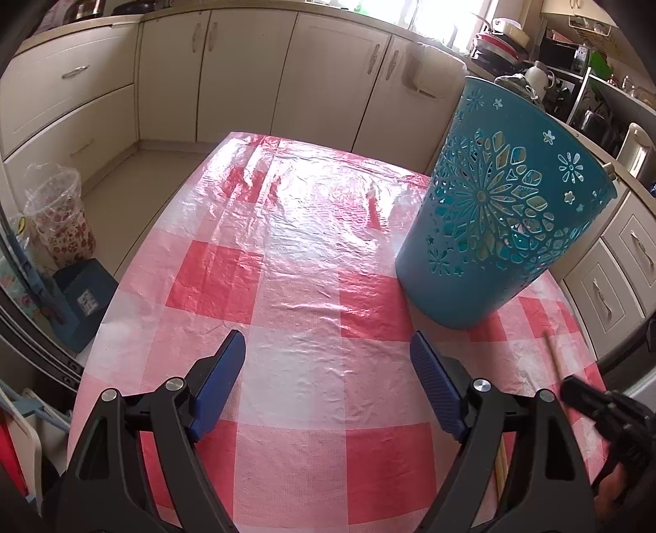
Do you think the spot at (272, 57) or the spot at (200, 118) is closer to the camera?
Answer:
Between the spot at (200, 118) and the spot at (272, 57), the nearer to the camera turns out to be the spot at (272, 57).
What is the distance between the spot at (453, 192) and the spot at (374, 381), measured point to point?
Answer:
The spot at (453, 192) and the spot at (374, 381) are 120 millimetres apart.
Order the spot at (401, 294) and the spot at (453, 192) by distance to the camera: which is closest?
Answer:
Out of the spot at (401, 294) and the spot at (453, 192), closest to the camera is the spot at (453, 192).
